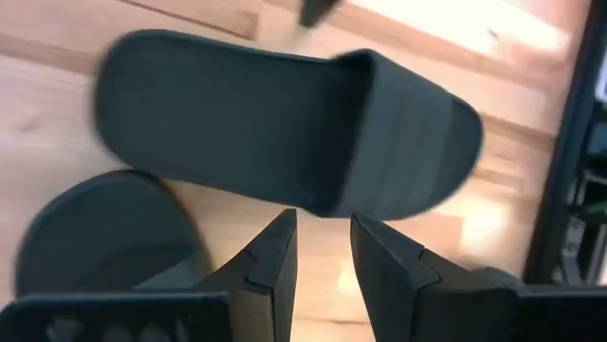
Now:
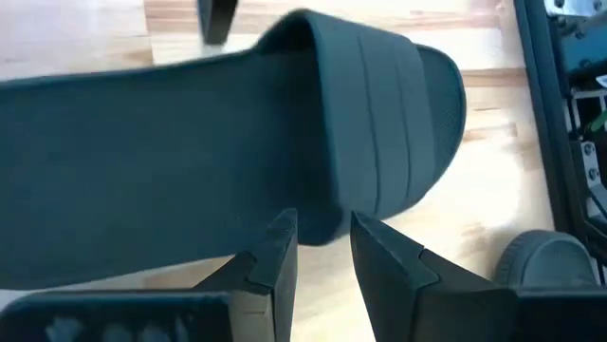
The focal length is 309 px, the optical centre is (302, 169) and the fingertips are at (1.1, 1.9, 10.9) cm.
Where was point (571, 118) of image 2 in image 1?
[575, 194]
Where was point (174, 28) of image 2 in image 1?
[280, 3]
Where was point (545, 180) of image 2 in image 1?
[530, 237]
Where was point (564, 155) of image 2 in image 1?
[555, 222]
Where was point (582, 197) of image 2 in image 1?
[554, 261]
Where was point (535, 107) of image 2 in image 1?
[549, 173]
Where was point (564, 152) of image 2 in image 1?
[556, 219]
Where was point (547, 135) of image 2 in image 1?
[550, 200]
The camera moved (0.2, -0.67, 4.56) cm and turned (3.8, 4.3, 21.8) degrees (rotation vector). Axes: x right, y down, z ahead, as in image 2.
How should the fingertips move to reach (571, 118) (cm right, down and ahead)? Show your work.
Same point in image 1: (575, 194)
Lens distortion: small
Without the rotation = (575, 194) rotated by (-3.8, -4.3, -21.8) degrees = (530, 119)
Parallax in x = 530 − 571 = -41 px
Pixels from centre = 530 − 302 = 228 px
Depth = (focal length × move right − pixels from centre × move ahead) ÷ parallax = (309 × 0.2 − 228 × 4.56) ÷ (-41) = (61.8 − 1039.68) ÷ (-41) = -977.88 ÷ (-41) = 23.9 cm
Right of the camera ≈ 21.1 cm
Down from the camera ≈ -4.0 cm
Offset = (right, down, depth) − fingertips = (21.1, -4.0, 23.9) − (1.1, 1.9, 10.9) = (20.0, -5.9, 13.0) cm
Between the fingers? no
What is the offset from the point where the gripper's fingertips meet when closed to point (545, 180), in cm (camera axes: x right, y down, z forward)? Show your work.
Same point in image 1: (530, 237)
Lens distortion: small
Without the rotation = (530, 237) rotated by (-3.8, -4.3, -21.8) degrees = (510, 172)
Parallax in x = 510 − 545 = -35 px
Pixels from centre = 510 − 302 = 208 px
Depth = (focal length × move right − pixels from centre × move ahead) ÷ parallax = (309 × 0.2 − 208 × 4.56) ÷ (-35) = (61.8 − 948.48) ÷ (-35) = -886.68 ÷ (-35) = 25.3 cm
Right of the camera ≈ 20.2 cm
Down from the camera ≈ 1.0 cm
Offset = (right, down, depth) − fingertips = (20.2, 1.0, 25.3) − (1.1, 1.9, 10.9) = (19.1, -0.9, 14.4) cm
Between the fingers? no
